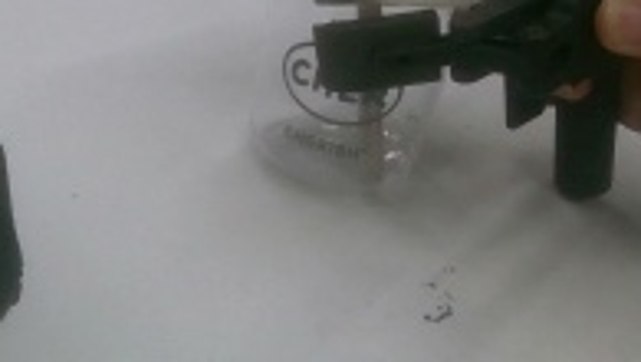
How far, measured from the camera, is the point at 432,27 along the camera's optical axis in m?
0.223

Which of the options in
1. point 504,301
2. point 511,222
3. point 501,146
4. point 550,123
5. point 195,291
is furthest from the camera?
point 550,123

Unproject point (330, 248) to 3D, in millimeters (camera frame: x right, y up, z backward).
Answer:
(3, -23, -256)

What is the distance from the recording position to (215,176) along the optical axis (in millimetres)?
277

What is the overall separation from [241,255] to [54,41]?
169 millimetres

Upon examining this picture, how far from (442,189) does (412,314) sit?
0.254 ft

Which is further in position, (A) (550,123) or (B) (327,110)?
(A) (550,123)

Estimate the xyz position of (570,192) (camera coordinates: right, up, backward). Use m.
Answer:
(0.102, -0.004, -0.303)

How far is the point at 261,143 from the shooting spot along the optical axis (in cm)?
28.1

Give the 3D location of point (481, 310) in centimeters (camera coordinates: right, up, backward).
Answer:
(5.3, -4.3, -24.5)

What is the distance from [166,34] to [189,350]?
0.210m

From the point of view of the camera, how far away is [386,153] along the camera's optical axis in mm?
266

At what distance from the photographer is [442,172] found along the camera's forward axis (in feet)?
1.022

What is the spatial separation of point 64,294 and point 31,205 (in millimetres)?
45

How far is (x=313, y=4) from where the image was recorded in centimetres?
23.3

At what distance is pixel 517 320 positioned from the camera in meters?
0.245

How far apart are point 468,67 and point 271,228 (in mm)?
89

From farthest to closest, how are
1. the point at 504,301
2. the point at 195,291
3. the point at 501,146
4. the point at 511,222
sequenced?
the point at 501,146 > the point at 511,222 > the point at 504,301 > the point at 195,291

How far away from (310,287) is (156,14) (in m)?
0.216

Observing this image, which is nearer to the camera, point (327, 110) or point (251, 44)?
point (327, 110)

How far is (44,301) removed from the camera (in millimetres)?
209

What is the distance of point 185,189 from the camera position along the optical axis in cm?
26.6

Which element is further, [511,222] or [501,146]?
[501,146]
